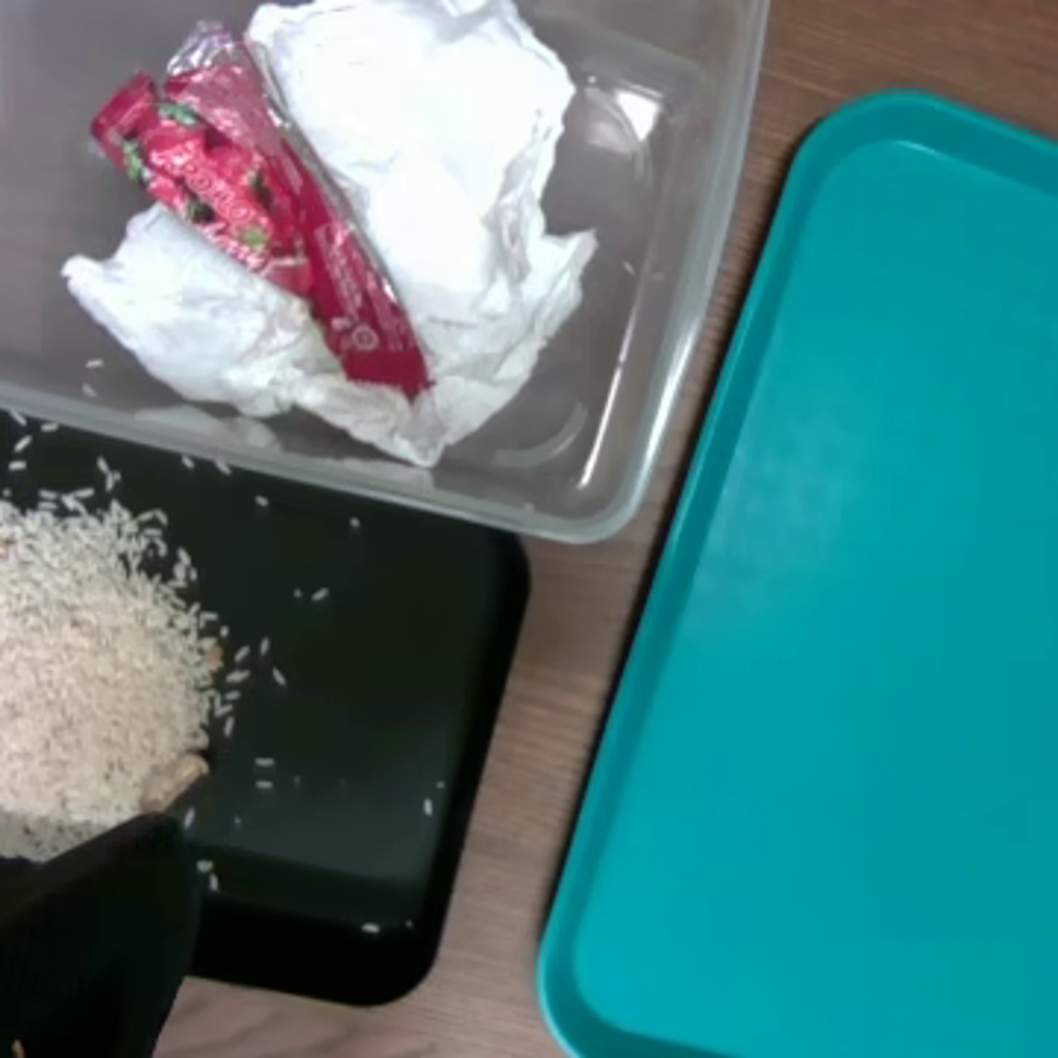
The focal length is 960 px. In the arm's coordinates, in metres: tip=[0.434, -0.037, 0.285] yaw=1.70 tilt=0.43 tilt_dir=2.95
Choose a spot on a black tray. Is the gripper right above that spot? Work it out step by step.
Black tray: pixel (336, 862)
Spot straight below the gripper: (550, 580)
Error right in the image ≈ -0.084 m
Error up in the image ≈ -0.111 m
Image right, in the arm's axes = (cos(yaw), sin(yaw)) = (cos(1.70), sin(1.70)) = (-0.129, 0.992)
Image up, in the arm's axes = (-sin(yaw), cos(yaw)) = (-0.992, -0.129)
Move = error right × image right + error up × image up = -0.084 × (-0.129, 0.992) + (-0.111) × (-0.992, -0.129) = (0.121, -0.069) m
Goal = tip + move = (0.434, -0.037) + (0.121, -0.069) = (0.555, -0.106) m
Length of the move = √(0.121² + (-0.069)²) = 0.139 m
Lined up (within 0.02 m)? 0.139 ≥ 0.02, so no
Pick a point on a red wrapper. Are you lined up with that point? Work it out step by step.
Red wrapper: pixel (192, 133)
Spot straight below the gripper: (550, 580)
Error right in the image ≈ -0.121 m
Error up in the image ≈ 0.154 m
Image right, in the arm's axes = (cos(yaw), sin(yaw)) = (cos(1.70), sin(1.70)) = (-0.129, 0.992)
Image up, in the arm's axes = (-sin(yaw), cos(yaw)) = (-0.992, -0.129)
Move = error right × image right + error up × image up = -0.121 × (-0.129, 0.992) + 0.154 × (-0.992, -0.129) = (-0.137, -0.140) m
Goal = tip + move = (0.434, -0.037) + (-0.137, -0.140) = (0.297, -0.177) m
Length of the move = √((-0.137)² + (-0.140)²) = 0.196 m
Lined up (within 0.02 m)? 0.196 ≥ 0.02, so no
